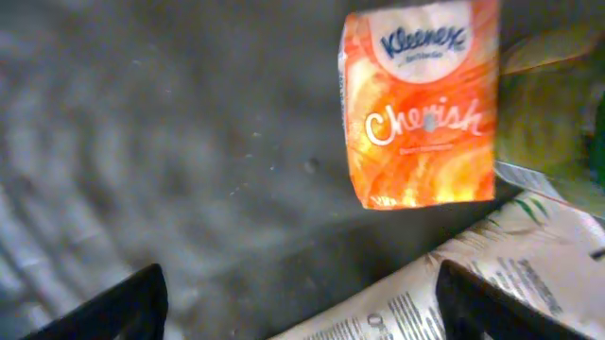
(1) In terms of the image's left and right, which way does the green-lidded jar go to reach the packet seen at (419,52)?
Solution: left
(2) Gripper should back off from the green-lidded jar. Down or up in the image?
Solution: down
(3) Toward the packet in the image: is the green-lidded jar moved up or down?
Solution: up
